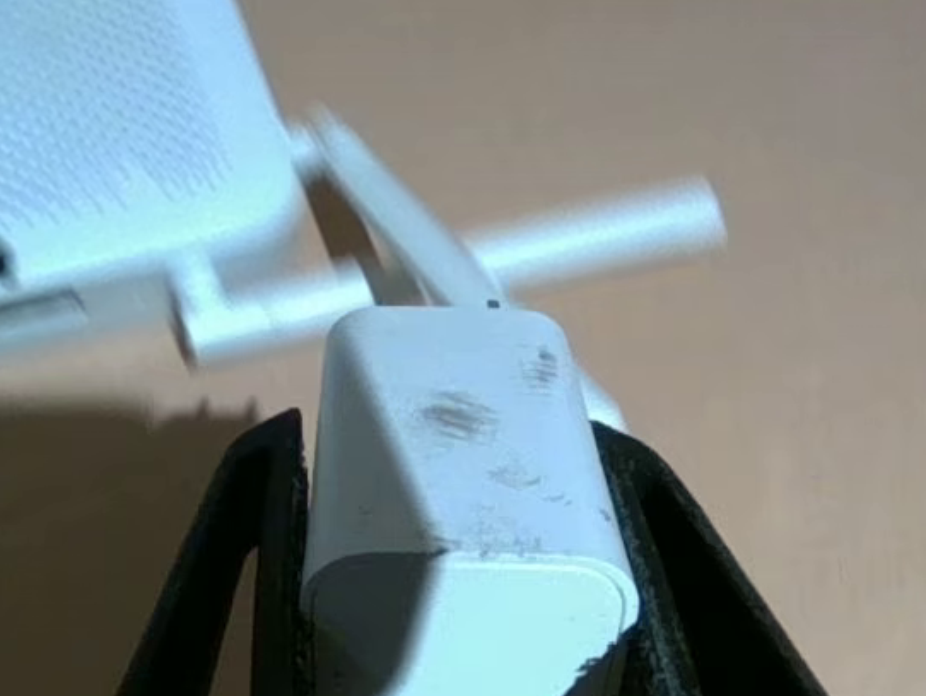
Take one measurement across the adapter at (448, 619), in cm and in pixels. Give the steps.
Real span ≈ 2.8 cm
Edge pixels: (310, 619), (636, 619)
Apparent span = 636 − 310 = 326 px
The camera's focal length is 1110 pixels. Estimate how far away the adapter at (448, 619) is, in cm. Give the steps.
Distance = focal length × real span ÷ apparent span = 1110 × 2.8 ÷ 326 = 9.5 cm
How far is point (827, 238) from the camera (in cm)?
34.4
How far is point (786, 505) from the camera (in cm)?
31.5
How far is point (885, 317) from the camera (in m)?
0.335
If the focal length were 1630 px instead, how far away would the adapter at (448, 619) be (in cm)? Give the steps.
Distance = focal length × real span ÷ apparent span = 1630 × 2.8 ÷ 326 = 14.0 cm
